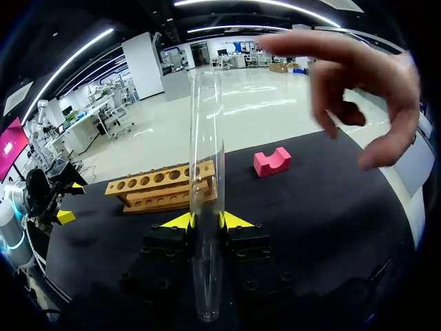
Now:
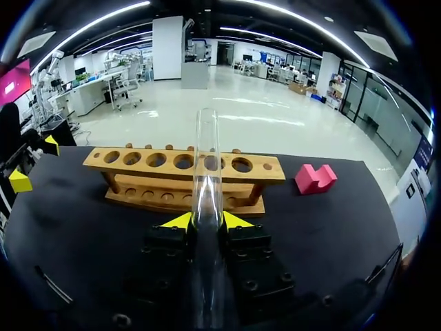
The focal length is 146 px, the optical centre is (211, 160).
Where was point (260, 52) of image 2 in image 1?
[233, 43]
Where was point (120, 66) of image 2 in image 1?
[104, 96]
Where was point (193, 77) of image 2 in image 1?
[176, 87]
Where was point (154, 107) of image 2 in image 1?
[147, 126]
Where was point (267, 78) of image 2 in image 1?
[246, 66]
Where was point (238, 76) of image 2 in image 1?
[218, 73]
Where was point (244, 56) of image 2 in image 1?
[219, 52]
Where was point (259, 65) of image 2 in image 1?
[235, 56]
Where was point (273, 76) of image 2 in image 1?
[252, 62]
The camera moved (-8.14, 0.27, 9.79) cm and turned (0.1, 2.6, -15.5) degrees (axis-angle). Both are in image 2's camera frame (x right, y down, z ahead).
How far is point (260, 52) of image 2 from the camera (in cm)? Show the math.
In image 1: (233, 43)
Lens distortion: too large to triangulate
Depth by eye ≈ 504.7 cm
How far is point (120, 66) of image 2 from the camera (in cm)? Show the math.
In image 1: (104, 96)
Lens distortion: too large to triangulate
Depth by eye ≈ 295.3 cm
